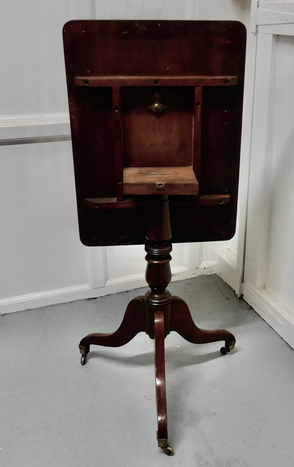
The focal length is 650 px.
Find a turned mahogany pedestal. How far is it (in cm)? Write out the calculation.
Pixel: (157, 311)
Opposite edges: (157, 195), (166, 453)
Size in pixels = sqrt((166 - 157)^2 + (453 - 195)^2) = 258 px
True size: about 82.2 cm
Depth = focal length * true size / size in pixels = 650 * 82.2 / 258 = 207.1 cm
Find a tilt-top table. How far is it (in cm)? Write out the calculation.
Pixel: (154, 157)
Opposite edges: (154, 23), (164, 451)
Size in pixels = sqrt((164 - 154)^2 + (451 - 23)^2) = 428 px
True size: about 121.9 cm
Depth = focal length * true size / size in pixels = 650 * 121.9 / 428 = 185.1 cm
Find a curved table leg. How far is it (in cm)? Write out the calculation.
Pixel: (161, 382)
Opposite edges: (158, 312), (165, 452)
Size in pixels = sqrt((165 - 158)^2 + (452 - 312)^2) = 140 px
True size: about 42.3 cm
Depth = focal length * true size / size in pixels = 650 * 42.3 / 140 = 196.4 cm
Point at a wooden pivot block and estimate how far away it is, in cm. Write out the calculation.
Pixel: (160, 180)
Opposite edges: (123, 180), (197, 181)
Size in pixels = sqrt((197 - 123)^2 + (181 - 180)^2) = 74 px
True size: about 20.0 cm
Depth = focal length * true size / size in pixels = 650 * 20.0 / 74 = 175.7 cm
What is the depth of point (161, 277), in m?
2.04
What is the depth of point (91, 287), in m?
2.65
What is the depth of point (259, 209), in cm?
239.3
